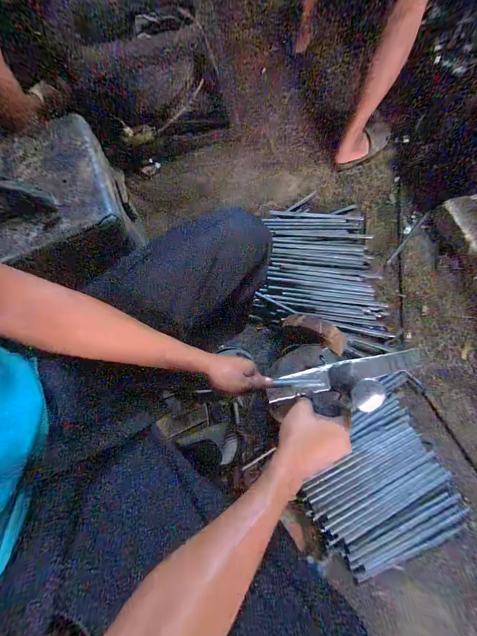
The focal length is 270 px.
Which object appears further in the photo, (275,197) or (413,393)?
(275,197)

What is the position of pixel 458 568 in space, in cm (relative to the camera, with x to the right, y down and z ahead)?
(59.4, 67.6, 72.4)

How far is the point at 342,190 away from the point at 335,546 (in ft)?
3.69

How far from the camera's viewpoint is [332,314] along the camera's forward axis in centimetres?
84.2

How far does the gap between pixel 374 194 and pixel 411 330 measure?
51.8 cm

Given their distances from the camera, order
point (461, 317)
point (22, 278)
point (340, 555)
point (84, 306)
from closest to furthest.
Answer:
point (22, 278) → point (84, 306) → point (340, 555) → point (461, 317)

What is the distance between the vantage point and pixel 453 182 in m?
0.94

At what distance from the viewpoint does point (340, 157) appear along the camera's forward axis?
1018 mm

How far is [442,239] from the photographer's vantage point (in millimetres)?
924

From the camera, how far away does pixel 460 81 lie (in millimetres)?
887

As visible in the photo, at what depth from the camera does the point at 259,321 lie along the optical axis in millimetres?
846

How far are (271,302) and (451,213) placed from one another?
708 millimetres

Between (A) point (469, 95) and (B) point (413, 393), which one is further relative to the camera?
(A) point (469, 95)

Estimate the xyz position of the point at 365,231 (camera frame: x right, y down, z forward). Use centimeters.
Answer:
(44.9, -30.6, 94.4)

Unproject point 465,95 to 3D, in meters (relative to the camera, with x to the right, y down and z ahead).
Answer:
(0.760, -0.746, 0.896)

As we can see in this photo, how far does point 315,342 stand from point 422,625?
775mm

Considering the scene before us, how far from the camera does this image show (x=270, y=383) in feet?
1.45

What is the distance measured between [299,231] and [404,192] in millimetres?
454

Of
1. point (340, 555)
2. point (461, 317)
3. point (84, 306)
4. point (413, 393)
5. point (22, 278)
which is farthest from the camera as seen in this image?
point (461, 317)

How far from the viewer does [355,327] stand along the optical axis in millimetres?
842

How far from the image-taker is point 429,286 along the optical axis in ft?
3.02

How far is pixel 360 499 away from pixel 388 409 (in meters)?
0.25
